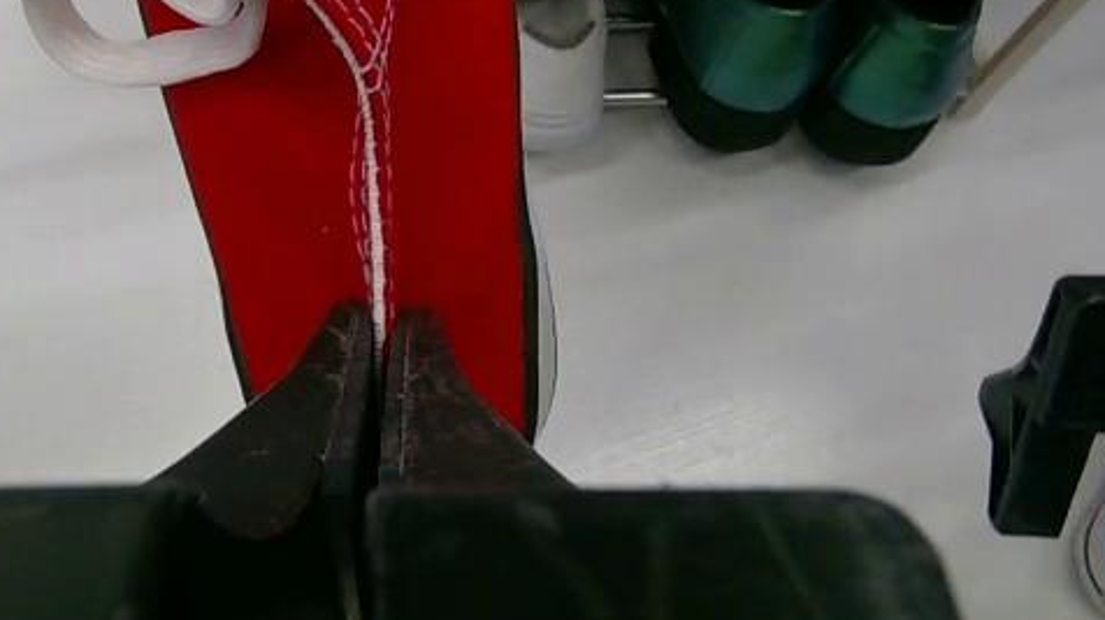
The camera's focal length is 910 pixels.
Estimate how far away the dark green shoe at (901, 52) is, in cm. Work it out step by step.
Actual size ≈ 6.7 cm
Opposite edges: (836, 39), (970, 66)
Apparent size = √((970 − 836)² + (66 − 39)²) = 137 px
Distance from the camera = focal length × actual size ÷ apparent size = 910 × 6.7 ÷ 137 = 44.5 cm
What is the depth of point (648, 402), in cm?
49.7
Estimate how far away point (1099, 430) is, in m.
0.284
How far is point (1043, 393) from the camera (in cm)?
28.4
